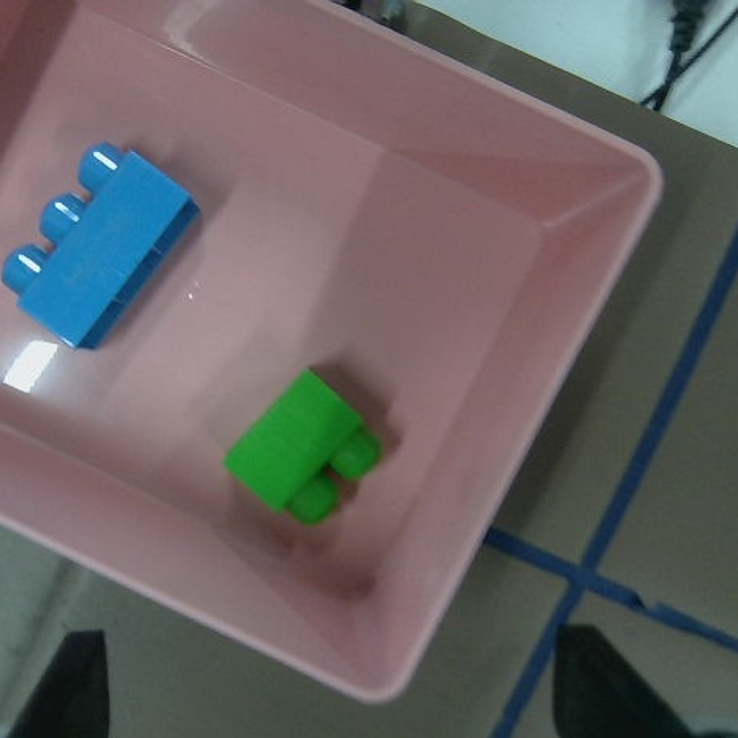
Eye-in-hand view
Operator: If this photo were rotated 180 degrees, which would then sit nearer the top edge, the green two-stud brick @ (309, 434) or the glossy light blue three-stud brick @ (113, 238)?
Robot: the green two-stud brick
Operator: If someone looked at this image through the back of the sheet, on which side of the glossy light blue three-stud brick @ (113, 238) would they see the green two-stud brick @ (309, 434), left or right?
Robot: left
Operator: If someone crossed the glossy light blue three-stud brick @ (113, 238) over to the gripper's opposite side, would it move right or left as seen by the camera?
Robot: right
